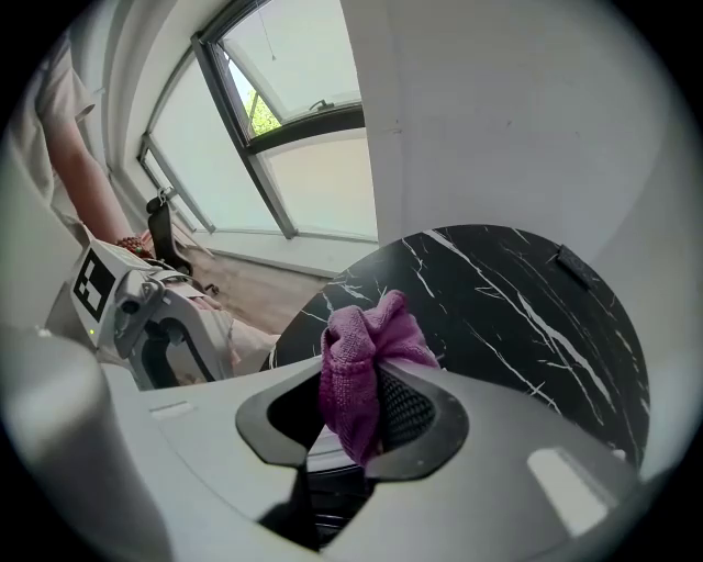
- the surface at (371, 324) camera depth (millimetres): 101
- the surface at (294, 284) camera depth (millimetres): 1278
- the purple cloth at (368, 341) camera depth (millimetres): 94
